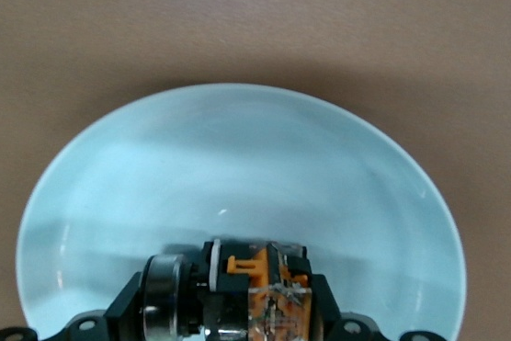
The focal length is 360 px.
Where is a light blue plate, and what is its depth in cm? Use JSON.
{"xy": [191, 165], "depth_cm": 14.9}
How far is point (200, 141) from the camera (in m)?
0.145
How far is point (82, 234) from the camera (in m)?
0.159
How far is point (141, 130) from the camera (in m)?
0.139
